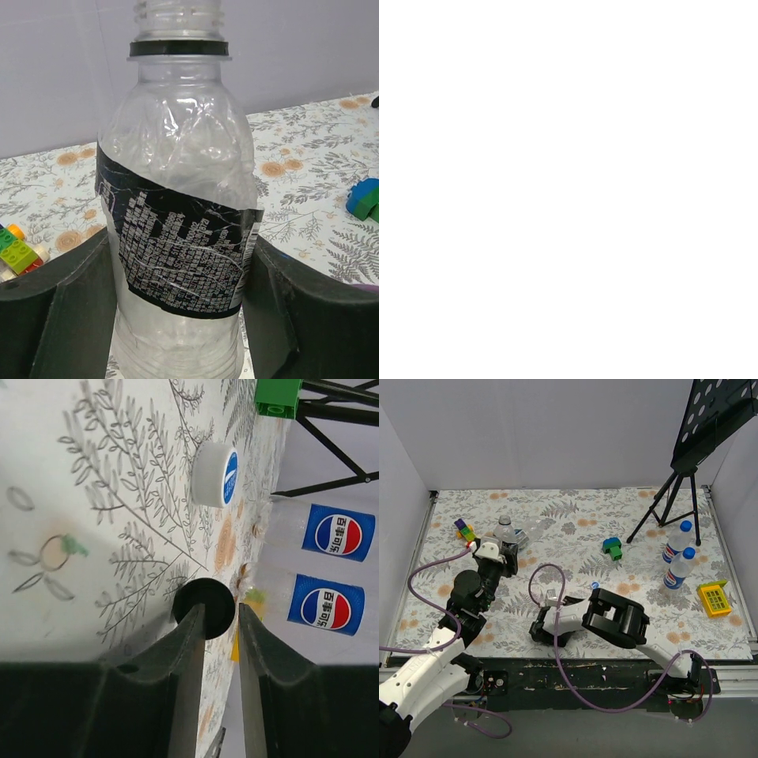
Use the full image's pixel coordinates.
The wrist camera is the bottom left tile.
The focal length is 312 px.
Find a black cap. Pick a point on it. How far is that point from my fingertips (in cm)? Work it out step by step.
Where the fingertips would meet: pixel (222, 611), depth: about 14.9 cm
Black cap: pixel (209, 596), depth: about 14.8 cm
Forward = object depth - fingertip depth = 14.8 - 14.9 = -0.1 cm
Right of the fingertips: about -0.6 cm
Down from the fingertips: about -0.7 cm
Distance = sqrt(forward^2 + right^2 + down^2) = sqrt((-0.1)^2 + (-0.6)^2 + (-0.7)^2) = 0.9 cm
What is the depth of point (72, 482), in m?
0.068
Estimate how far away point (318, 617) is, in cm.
34.4
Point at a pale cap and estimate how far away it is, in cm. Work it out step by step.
Position in the image: (215, 477)
Edge pixels: (209, 506), (220, 443)
Apparent span = sqrt((220 - 209)^2 + (506 - 443)^2) = 64 px
Real span: about 2.9 cm
Depth = focal length * real span / apparent span = 312 * 2.9 / 64 = 14.1 cm
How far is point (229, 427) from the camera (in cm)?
18.7
